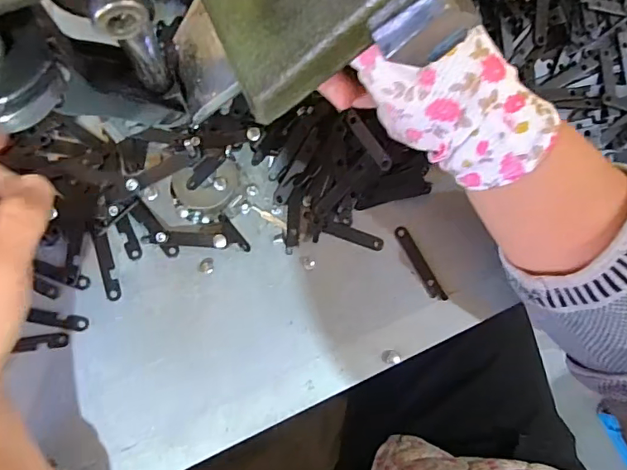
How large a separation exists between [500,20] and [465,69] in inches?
5.89

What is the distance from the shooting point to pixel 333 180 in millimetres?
310

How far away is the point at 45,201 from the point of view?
0.795 feet

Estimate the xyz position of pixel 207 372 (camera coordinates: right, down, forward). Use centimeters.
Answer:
(-6.4, 8.3, 29.6)

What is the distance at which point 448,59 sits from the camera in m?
0.215

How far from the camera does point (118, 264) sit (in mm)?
302

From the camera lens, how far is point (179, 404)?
0.953ft

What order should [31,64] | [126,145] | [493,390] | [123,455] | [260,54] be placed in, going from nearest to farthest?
[31,64] → [260,54] → [123,455] → [126,145] → [493,390]

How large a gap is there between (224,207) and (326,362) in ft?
0.379

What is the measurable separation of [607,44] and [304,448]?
0.498 m

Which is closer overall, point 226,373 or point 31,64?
point 31,64

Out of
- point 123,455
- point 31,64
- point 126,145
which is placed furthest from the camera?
point 126,145

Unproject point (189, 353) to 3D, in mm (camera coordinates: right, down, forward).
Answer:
(-75, 72, 297)

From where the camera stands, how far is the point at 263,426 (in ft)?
0.959

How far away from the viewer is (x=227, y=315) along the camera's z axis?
303 mm

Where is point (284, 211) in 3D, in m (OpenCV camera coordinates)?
(-0.019, -0.015, 0.313)

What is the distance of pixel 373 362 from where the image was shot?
0.301m

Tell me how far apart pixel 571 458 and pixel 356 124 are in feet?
1.286

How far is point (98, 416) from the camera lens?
285 mm

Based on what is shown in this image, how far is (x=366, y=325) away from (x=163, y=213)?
14.6 cm

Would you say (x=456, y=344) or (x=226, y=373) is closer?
(x=226, y=373)

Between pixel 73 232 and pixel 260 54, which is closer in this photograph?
pixel 260 54

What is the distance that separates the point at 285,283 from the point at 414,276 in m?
0.082
